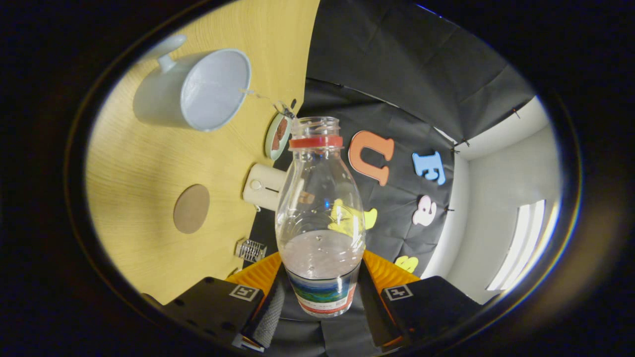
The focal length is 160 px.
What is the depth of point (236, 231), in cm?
49.3
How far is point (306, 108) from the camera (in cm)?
84.0
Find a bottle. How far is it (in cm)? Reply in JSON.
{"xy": [320, 232], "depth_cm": 8.7}
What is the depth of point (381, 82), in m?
0.78
